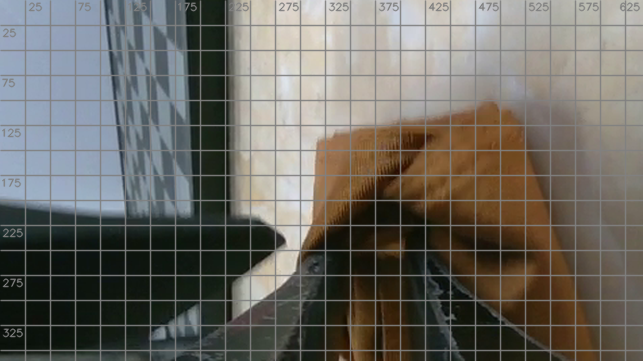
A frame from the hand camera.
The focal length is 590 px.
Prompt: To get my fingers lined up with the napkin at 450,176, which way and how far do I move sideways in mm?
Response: right: 16

